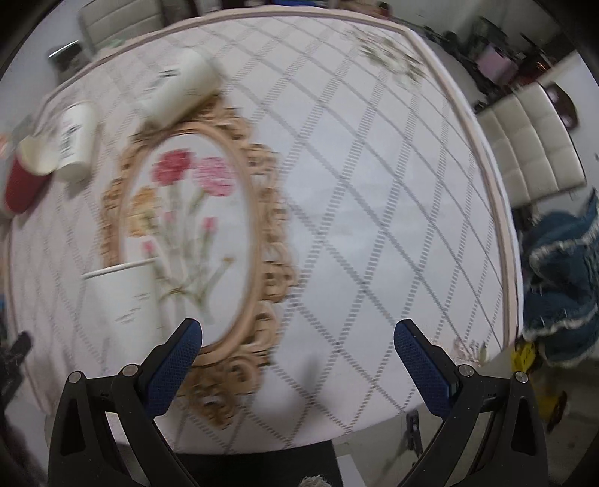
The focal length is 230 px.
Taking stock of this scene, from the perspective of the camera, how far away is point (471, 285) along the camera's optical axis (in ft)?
0.772

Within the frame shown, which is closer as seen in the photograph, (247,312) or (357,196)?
(247,312)

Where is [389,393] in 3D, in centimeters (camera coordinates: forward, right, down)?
(21.0, 10.3, 15.6)

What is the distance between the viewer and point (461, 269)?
0.235 m

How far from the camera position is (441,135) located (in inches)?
9.97

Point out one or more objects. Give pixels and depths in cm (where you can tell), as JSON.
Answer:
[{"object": "white padded chair", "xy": [531, 149]}, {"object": "gilt-framed flower medallion", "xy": [187, 224], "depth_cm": 20.4}]

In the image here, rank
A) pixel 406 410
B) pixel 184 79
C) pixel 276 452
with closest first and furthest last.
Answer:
pixel 184 79 < pixel 276 452 < pixel 406 410

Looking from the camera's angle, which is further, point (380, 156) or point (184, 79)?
point (380, 156)

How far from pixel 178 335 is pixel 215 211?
14.2 centimetres

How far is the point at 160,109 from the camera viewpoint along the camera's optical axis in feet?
0.563

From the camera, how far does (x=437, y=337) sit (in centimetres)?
22.3

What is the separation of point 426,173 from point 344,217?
0.431 feet

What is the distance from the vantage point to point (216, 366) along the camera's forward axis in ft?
0.636

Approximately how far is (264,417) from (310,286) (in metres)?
0.148

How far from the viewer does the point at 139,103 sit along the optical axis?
0.157m

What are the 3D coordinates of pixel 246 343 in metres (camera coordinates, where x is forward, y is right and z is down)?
(0.200, -0.047, 0.082)

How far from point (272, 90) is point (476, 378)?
1.030ft

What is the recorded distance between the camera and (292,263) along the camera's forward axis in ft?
0.694
